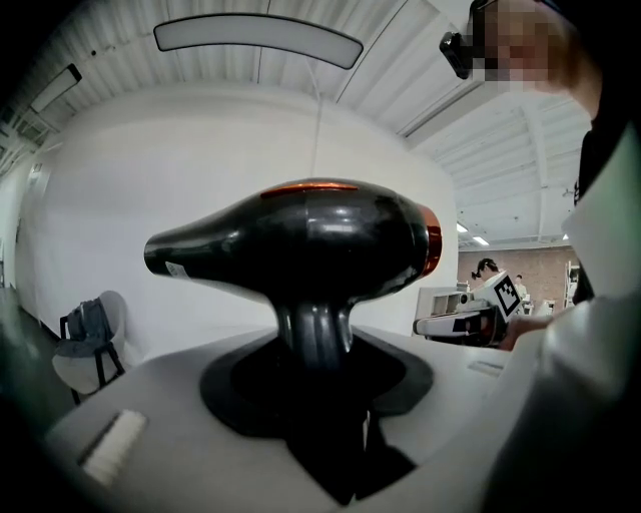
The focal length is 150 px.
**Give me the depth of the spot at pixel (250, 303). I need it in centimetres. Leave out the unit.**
75.9

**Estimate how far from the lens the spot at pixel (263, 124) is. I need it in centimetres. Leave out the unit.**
81.7

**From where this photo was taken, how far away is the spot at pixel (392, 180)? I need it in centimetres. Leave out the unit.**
116.1

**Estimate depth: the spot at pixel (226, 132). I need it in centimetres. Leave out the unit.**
73.3

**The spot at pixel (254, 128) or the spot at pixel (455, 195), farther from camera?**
spot at pixel (455, 195)

